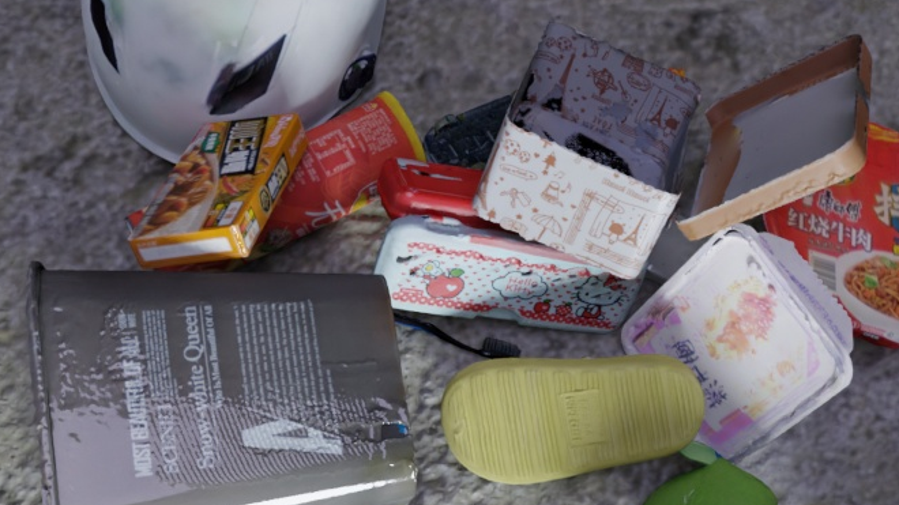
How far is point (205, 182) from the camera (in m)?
0.824
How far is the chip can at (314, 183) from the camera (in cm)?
92.0
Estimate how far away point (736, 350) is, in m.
0.876
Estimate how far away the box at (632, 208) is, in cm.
87.6
